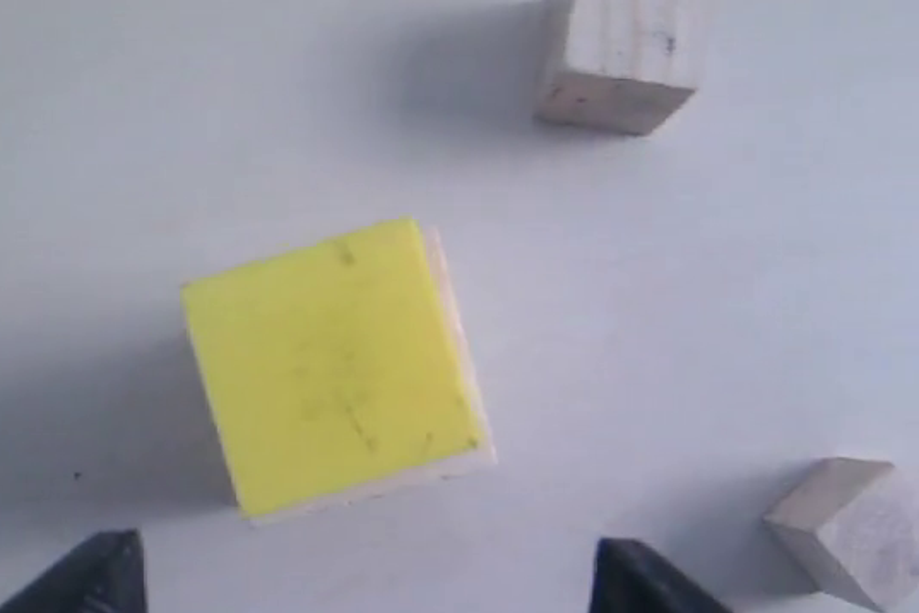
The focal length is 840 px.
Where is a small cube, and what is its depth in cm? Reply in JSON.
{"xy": [847, 521], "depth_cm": 29.7}
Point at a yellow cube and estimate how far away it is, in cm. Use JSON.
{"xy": [331, 346], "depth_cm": 20.1}
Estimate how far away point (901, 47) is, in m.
0.34
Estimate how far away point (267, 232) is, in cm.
34.0
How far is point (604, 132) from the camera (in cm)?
34.2
